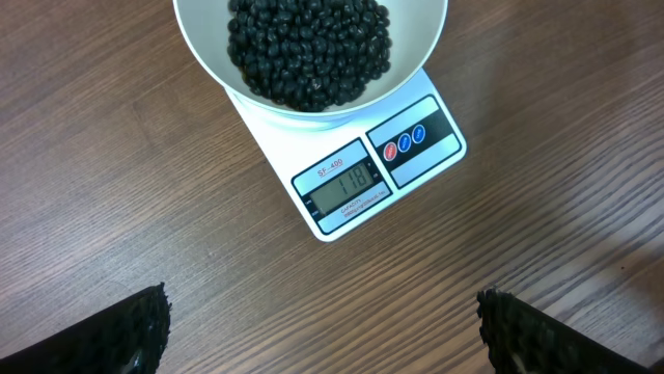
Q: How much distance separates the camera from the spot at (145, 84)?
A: about 0.29 metres
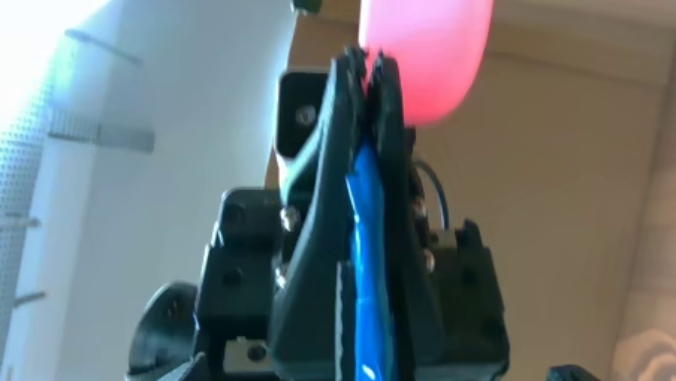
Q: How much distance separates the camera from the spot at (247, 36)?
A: about 2.54 metres
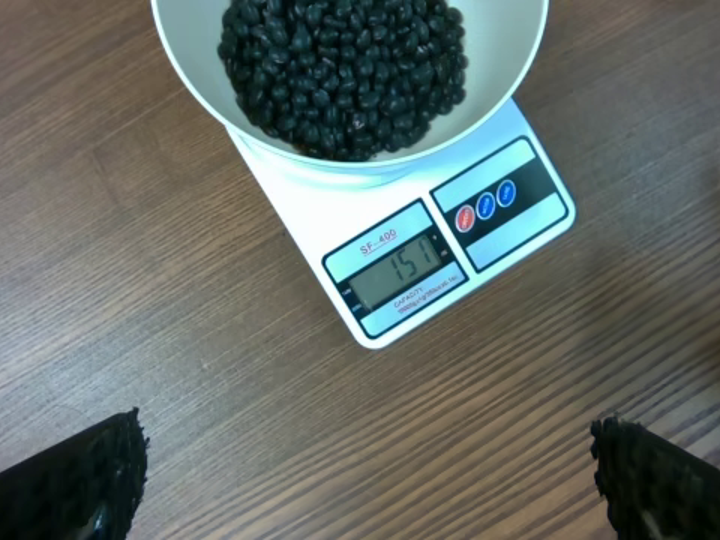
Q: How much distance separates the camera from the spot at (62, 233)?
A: about 0.30 metres
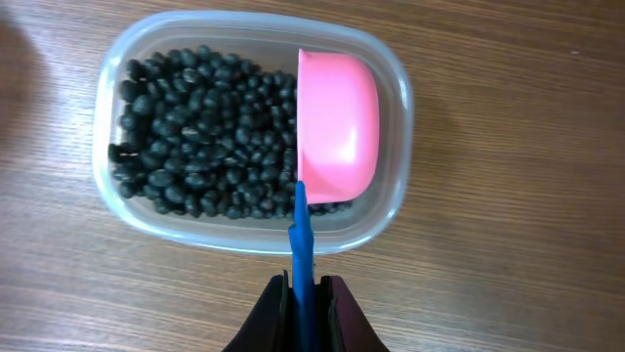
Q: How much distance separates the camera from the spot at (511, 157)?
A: about 0.24 metres
